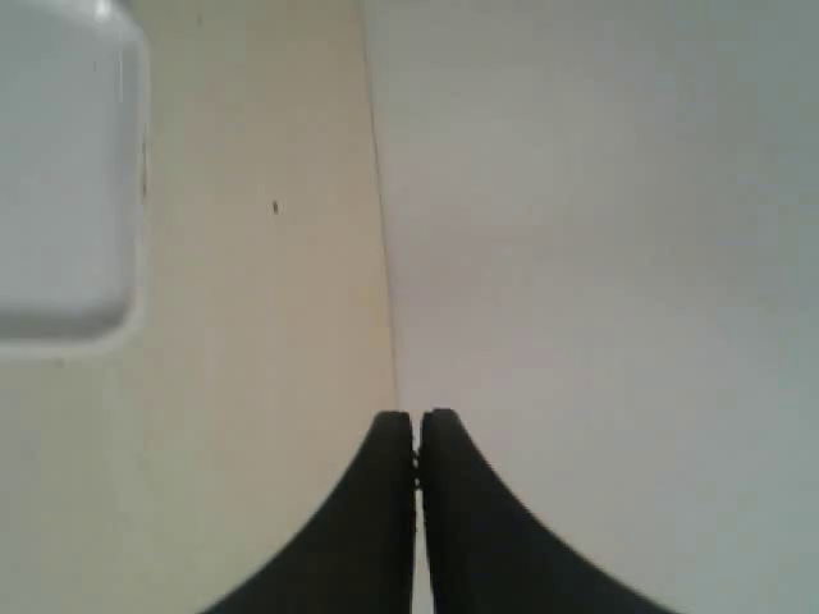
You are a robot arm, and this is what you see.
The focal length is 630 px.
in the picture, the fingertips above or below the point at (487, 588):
above
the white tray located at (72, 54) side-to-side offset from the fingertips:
16.4 cm left
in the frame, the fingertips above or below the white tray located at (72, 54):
below
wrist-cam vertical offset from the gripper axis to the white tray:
6.9 cm up
